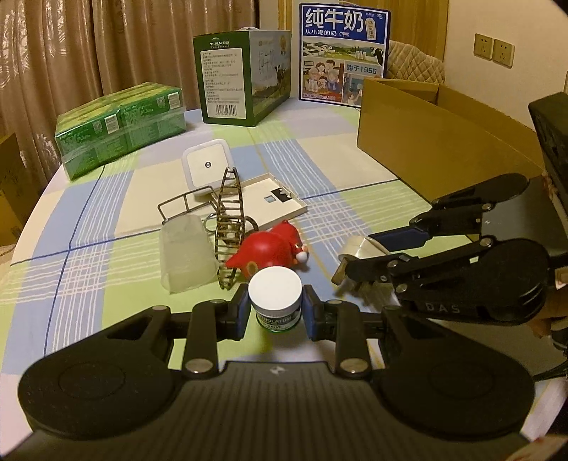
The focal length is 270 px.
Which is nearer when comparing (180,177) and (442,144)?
(442,144)

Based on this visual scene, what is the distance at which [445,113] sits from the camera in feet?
0.796

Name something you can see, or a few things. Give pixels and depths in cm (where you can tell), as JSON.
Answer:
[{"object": "clear plastic cup", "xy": [185, 256]}, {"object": "open cardboard box", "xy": [440, 131], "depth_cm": 26.0}, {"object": "wire rack", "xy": [227, 220]}, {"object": "flat beige plate", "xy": [269, 204], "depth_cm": 32.0}, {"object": "white lid", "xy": [275, 296], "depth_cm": 13.8}, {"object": "white square night light", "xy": [206, 168], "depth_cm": 31.5}]

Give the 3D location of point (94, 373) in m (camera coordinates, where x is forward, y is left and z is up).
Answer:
(0.047, 0.046, -0.038)

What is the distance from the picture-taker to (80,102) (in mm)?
1046

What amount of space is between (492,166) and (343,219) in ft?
0.610

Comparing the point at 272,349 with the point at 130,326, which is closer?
the point at 130,326

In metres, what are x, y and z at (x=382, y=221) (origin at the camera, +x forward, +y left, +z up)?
(0.295, -0.124, 0.005)

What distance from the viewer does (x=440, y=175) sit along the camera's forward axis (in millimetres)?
287

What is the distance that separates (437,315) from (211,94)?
1.763ft

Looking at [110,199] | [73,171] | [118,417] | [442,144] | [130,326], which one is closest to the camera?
[118,417]

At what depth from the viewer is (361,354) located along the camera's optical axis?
0.212 feet

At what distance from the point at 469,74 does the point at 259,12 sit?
1058 mm

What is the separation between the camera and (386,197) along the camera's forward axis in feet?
1.087

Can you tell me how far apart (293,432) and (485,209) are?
174 mm

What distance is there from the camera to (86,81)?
3.255 feet

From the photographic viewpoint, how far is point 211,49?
417 millimetres

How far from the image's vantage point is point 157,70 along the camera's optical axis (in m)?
1.136
